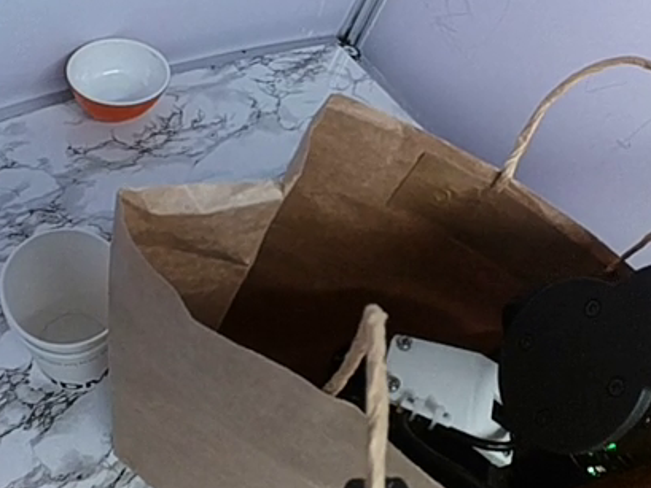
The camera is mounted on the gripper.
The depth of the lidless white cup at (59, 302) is 0.377 m.
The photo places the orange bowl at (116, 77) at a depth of 0.576 m.
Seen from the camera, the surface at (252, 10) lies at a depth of 0.692 m.
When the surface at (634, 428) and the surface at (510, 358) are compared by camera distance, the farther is the surface at (510, 358).
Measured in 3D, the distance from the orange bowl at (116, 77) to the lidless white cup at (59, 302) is 0.313 m.
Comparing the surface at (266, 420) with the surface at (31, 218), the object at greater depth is the surface at (31, 218).
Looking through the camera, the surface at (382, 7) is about 0.819 m away.
